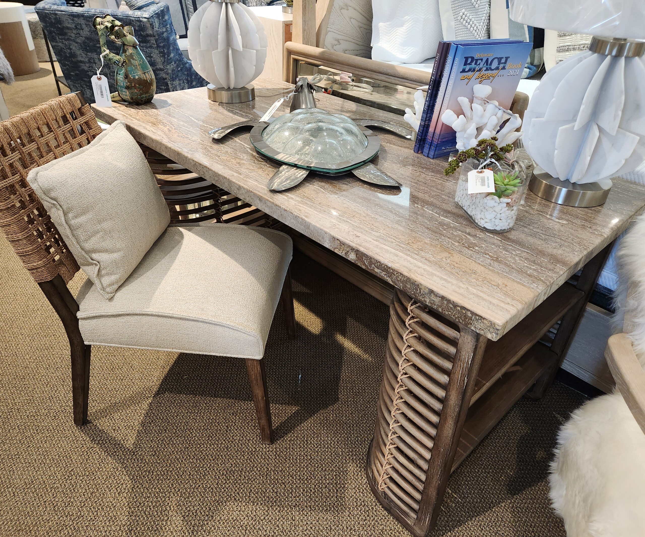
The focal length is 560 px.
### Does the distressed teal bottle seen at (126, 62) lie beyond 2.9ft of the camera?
yes

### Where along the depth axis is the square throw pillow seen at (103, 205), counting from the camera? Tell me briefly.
Around 4.6ft.

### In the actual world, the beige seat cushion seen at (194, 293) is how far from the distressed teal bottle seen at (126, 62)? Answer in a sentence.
They're about 2.8ft apart.

